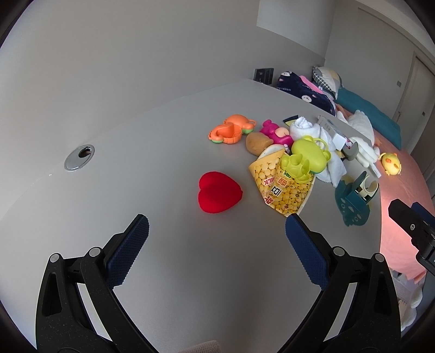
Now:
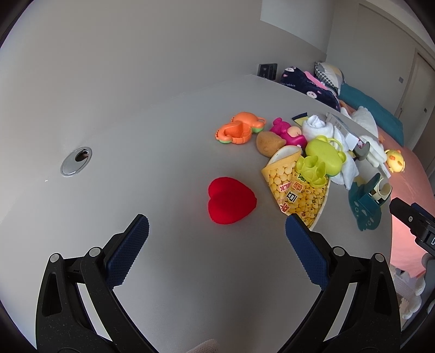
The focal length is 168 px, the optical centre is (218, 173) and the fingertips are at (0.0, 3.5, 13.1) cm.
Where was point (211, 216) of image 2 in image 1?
[201, 206]
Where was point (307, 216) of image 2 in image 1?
[290, 208]
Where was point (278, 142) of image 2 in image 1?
[266, 141]
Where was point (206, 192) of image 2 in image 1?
[197, 184]
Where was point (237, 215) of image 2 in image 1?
[224, 205]
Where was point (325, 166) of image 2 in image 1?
[309, 163]
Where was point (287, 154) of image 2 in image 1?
[272, 151]
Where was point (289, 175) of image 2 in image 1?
[272, 170]
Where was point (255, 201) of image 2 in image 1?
[241, 193]
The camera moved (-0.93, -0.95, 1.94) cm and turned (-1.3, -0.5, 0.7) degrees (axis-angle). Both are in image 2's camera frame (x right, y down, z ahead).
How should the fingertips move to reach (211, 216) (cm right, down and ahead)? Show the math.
In image 1: (201, 206)
Lens distortion: small
Corrected for the turn = (201, 206) rotated by (1.3, 0.5, -0.7) degrees = (203, 202)
Shift in y = 202 - 216 = -14 px
Pixels from centre = 202 - 173 = 29 px
Depth = (focal length · move down - pixels from centre · move ahead) / shift = (168 · (-0.95) - 29 · 1.94) / (-14) = (-159.6 - 56.26) / (-14) = -215.86 / (-14) = 15.4 cm
Right of the camera ≈ -0.6 cm
Down from the camera ≈ 4.1 cm
From the fingertips = (right, down, depth) - fingertips = (-0.6, 4.1, 15.4) - (0.0, 3.5, 13.1) = (-0.6, 0.6, 2.3) cm
Between the fingers? no
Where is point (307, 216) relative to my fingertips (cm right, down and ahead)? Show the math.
In image 1: (290, 208)
Lens distortion: too large to triangulate
Depth by eye ≈ 14.5 cm
Right of the camera ≈ 8.8 cm
Down from the camera ≈ 4.2 cm
From the fingertips = (right, down, depth) - fingertips = (8.8, 4.2, 14.5) - (0.0, 3.5, 13.1) = (8.8, 0.7, 1.4) cm
Between the fingers? no
